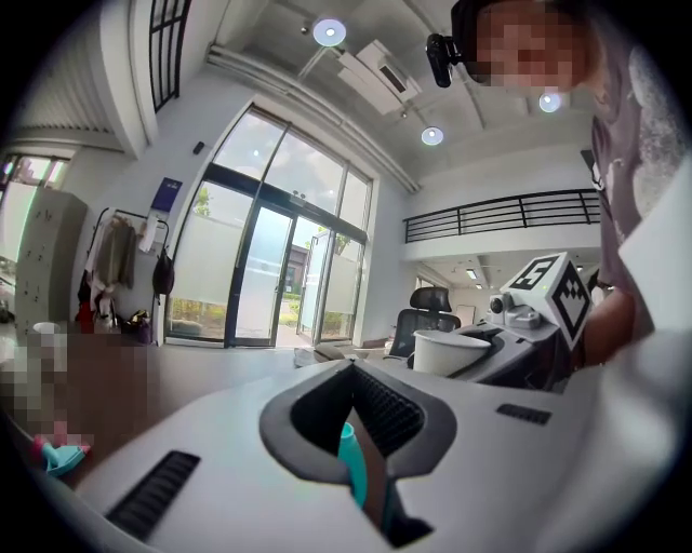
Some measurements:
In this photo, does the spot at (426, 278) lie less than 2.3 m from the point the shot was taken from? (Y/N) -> N
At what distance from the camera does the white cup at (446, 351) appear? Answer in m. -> around 0.109 m
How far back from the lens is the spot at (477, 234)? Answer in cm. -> around 298.7 cm
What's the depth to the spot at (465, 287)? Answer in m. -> around 5.749 m
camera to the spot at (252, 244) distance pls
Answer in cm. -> around 237.5 cm
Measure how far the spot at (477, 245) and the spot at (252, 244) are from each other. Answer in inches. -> around 172.4 in
